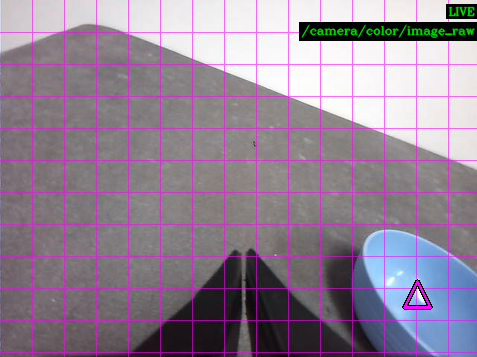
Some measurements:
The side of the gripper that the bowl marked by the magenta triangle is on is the right.
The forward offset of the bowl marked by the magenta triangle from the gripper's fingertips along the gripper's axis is 15.0 cm.
